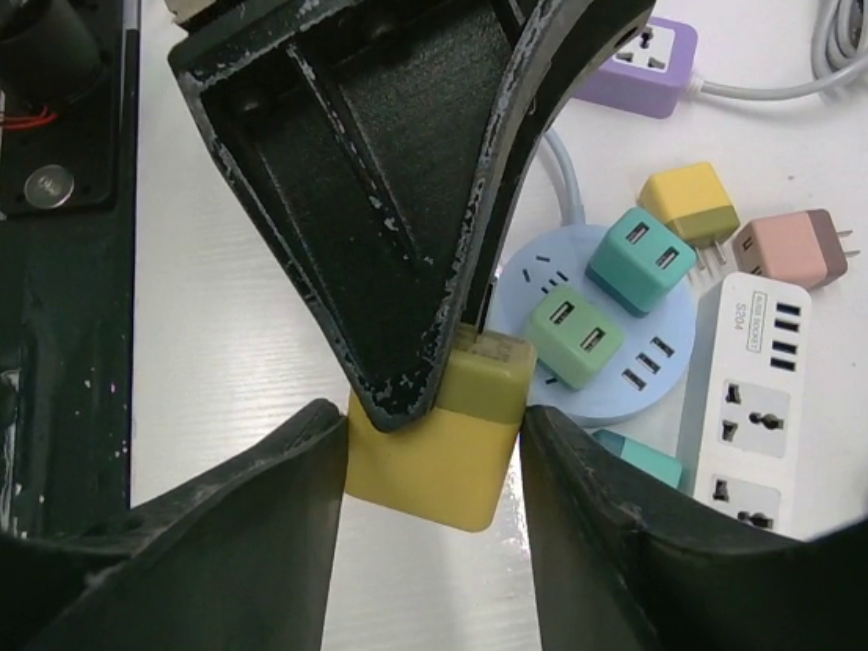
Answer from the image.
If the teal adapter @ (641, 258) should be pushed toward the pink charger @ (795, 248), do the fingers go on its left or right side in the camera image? Left.
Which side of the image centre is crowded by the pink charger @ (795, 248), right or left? Right.
